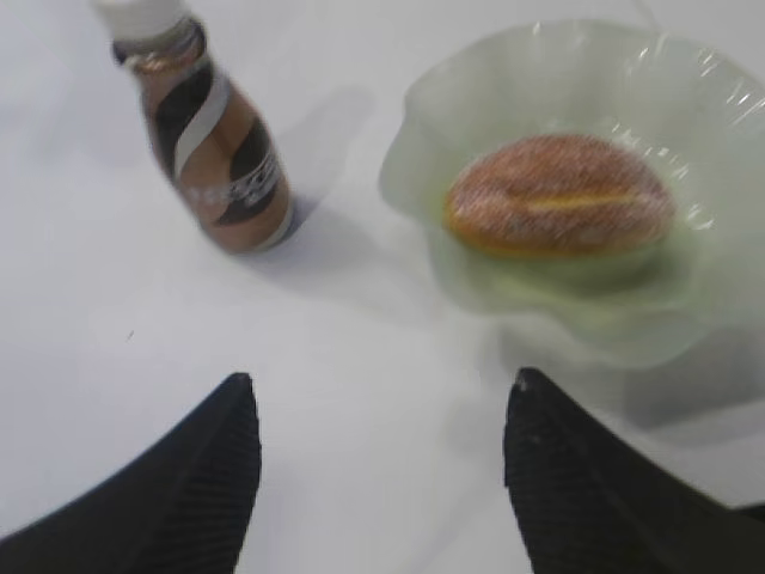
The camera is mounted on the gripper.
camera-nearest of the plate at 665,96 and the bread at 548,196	The bread.
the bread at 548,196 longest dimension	11.1cm.
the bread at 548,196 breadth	5.9cm.
